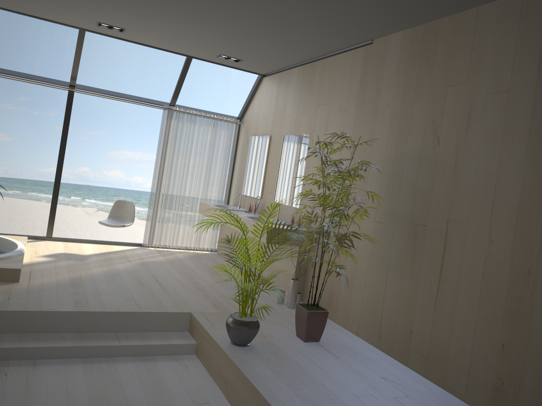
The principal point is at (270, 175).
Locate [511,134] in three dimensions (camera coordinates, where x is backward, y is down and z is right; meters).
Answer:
(-3.06, -0.26, 1.57)

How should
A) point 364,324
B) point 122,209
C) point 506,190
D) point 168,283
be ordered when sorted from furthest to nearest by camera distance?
point 122,209 → point 168,283 → point 364,324 → point 506,190

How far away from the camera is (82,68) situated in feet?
52.0

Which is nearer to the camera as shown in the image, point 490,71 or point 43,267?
point 490,71

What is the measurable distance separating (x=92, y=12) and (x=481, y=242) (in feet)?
14.5

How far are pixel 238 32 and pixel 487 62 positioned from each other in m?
2.60

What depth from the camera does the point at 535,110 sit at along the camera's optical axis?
293 cm

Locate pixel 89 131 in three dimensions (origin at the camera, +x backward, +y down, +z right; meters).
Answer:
(-16.04, -1.49, -6.22)

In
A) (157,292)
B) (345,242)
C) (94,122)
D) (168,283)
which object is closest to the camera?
(345,242)

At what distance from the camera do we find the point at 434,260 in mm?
3493

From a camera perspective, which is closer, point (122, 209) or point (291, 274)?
point (291, 274)

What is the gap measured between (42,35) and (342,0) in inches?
565

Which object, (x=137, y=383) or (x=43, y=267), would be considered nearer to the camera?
(x=137, y=383)

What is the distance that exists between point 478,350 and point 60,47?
1591cm

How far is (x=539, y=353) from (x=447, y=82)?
6.50 ft

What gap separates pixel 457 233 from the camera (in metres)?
3.34

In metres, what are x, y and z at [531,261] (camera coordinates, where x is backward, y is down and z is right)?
(-2.82, 0.52, 1.57)

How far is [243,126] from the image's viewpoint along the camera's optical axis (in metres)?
7.29

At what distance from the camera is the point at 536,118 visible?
115 inches

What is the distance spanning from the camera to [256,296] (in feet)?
16.5

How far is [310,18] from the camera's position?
13.9 ft

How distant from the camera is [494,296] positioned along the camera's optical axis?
3008 mm

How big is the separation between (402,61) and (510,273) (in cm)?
204
